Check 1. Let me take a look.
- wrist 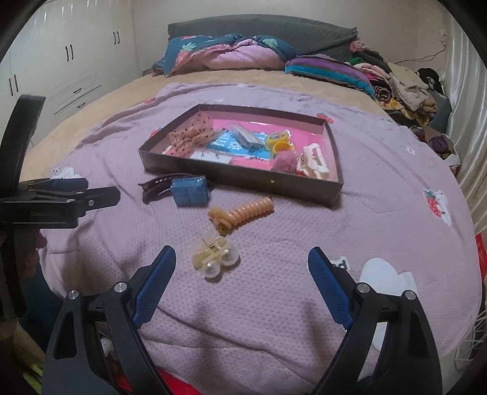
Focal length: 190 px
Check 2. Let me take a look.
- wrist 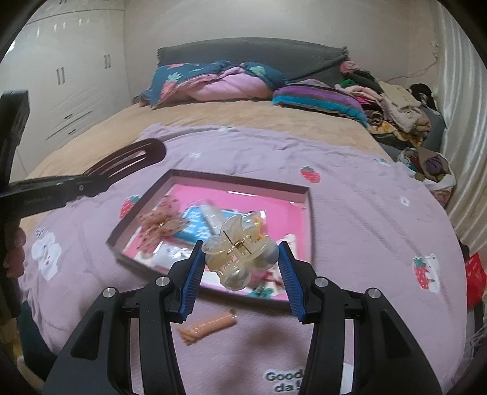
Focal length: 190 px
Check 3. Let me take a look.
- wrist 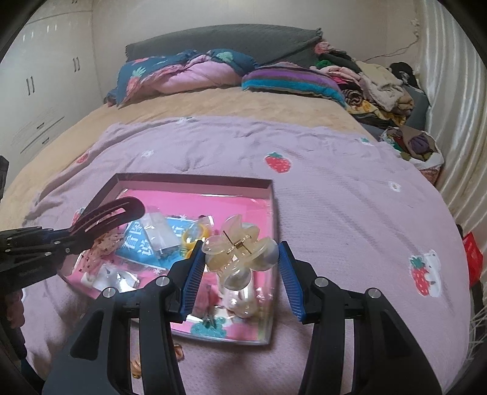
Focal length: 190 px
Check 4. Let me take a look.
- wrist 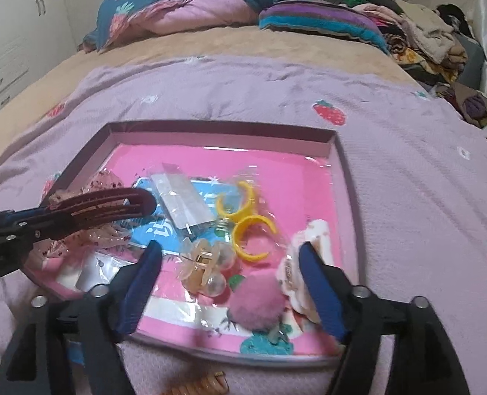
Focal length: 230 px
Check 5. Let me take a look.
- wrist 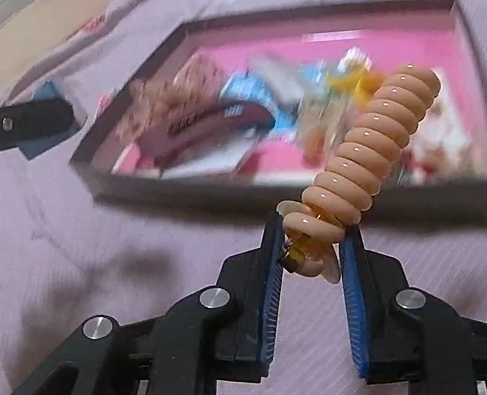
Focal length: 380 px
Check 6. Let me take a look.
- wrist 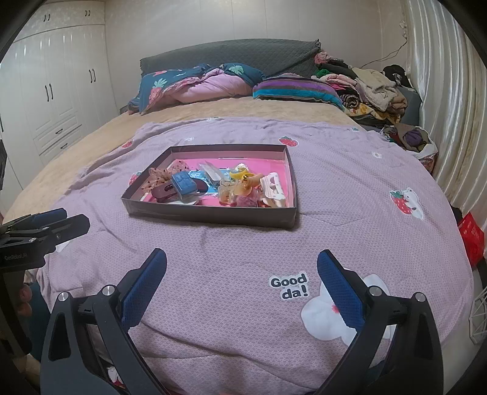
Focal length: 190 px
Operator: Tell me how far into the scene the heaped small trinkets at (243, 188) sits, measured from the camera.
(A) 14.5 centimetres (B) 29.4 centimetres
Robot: B
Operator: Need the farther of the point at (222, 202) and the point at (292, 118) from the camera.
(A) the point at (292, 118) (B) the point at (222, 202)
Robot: A
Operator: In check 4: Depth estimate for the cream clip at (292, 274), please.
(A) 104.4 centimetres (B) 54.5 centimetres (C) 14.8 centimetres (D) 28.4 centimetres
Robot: C
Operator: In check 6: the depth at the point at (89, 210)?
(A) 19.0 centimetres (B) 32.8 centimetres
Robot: B
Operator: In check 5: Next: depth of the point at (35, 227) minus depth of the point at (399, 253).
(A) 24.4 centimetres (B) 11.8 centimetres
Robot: B
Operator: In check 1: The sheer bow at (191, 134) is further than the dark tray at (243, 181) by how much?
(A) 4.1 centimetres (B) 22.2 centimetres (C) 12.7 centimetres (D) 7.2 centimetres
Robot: D
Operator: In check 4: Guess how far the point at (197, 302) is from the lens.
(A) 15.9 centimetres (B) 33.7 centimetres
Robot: A
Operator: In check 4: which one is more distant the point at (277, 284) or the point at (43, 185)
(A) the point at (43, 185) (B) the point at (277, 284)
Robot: A
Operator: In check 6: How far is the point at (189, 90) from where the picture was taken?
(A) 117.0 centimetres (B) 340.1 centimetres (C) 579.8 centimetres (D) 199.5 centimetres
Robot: A
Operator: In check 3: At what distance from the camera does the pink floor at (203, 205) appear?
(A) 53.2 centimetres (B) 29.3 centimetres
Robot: B
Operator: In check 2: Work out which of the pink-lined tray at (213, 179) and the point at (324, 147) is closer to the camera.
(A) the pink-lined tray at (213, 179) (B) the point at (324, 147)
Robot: A
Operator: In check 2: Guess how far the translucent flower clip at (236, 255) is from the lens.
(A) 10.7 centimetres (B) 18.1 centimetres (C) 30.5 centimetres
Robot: A
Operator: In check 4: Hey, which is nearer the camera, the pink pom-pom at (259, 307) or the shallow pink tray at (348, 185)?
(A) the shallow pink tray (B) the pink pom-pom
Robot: B
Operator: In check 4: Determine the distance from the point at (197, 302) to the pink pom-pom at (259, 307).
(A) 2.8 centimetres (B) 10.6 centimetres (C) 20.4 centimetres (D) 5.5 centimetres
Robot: D
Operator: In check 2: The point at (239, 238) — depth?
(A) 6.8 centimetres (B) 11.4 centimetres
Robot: B
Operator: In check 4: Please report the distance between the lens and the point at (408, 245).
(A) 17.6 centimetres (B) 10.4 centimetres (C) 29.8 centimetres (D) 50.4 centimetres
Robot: A
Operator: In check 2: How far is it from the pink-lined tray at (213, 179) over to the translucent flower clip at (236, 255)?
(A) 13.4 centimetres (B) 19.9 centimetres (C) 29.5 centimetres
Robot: C
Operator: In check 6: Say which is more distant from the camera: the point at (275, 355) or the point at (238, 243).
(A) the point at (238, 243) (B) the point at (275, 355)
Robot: A
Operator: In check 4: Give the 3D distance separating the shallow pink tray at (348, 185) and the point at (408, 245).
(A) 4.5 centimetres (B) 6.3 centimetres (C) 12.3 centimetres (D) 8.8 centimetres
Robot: D
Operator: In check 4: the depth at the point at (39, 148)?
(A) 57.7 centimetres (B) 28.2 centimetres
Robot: B
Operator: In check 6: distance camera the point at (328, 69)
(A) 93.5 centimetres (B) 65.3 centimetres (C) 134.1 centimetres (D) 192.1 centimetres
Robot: C
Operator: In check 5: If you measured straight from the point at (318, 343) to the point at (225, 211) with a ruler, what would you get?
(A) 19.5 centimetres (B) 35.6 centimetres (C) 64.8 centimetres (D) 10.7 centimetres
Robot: D
